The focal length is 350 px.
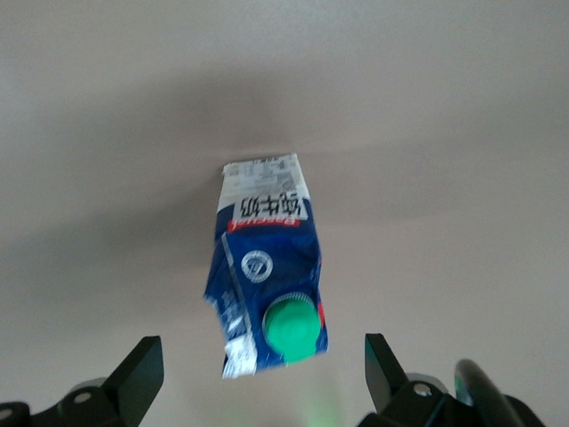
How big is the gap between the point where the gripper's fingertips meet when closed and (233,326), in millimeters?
33

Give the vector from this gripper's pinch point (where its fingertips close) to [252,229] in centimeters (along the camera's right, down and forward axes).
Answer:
(-1.1, -5.0, 5.1)

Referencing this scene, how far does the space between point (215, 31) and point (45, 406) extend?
1.786 feet

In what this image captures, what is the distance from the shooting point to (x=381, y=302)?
448mm

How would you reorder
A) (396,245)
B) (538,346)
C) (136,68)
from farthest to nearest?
(538,346)
(396,245)
(136,68)

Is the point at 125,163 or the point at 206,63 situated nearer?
the point at 206,63

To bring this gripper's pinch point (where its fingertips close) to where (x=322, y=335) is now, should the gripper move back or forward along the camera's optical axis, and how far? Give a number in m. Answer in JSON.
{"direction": "forward", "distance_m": 0.038}

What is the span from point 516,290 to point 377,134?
303 mm

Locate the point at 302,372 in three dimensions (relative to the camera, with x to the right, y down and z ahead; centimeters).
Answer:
(2.3, 22.7, 49.5)

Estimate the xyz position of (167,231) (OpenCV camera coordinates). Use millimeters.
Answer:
(-131, 19, 379)

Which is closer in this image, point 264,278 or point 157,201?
point 264,278

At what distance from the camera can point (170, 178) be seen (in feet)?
1.156

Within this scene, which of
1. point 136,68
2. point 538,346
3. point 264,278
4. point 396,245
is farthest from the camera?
point 538,346

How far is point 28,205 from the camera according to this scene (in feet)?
1.157

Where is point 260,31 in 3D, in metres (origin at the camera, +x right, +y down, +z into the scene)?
(-0.023, -0.161, 0.300)

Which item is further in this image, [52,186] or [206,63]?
[52,186]

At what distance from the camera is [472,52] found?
321 mm

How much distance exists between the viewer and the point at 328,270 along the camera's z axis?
0.419 m

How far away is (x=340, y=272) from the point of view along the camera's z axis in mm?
421

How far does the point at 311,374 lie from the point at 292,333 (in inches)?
13.81

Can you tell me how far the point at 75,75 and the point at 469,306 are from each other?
529 millimetres

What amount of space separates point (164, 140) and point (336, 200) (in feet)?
0.616

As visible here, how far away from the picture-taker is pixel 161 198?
361 millimetres

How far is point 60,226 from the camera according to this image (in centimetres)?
36.5

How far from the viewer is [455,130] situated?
1.160 ft

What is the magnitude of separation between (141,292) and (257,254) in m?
0.271

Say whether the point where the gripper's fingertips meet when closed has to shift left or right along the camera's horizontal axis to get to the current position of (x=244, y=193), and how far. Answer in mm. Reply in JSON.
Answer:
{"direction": "left", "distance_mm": 22}
